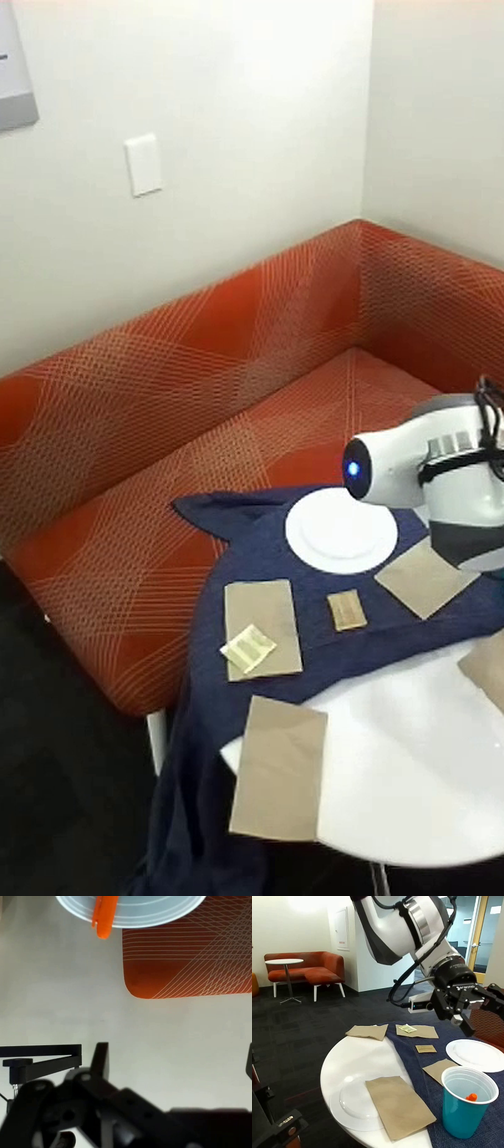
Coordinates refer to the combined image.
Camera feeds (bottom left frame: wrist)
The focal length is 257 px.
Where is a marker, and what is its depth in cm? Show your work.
Pixel: (105, 917)
Edge pixels: (92, 914), (113, 918)
Span in pixels = √((113 − 92)² + (918 − 914)²) = 21 px
Real span ≈ 1.5 cm
Depth = focal length × real span ÷ span in pixels = 257 × 1.5 ÷ 21 = 18.4 cm
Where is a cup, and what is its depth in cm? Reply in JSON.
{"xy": [148, 913], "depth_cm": 19.1}
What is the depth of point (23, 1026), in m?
1.132
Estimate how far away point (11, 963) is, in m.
1.157
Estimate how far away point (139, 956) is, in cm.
84.4
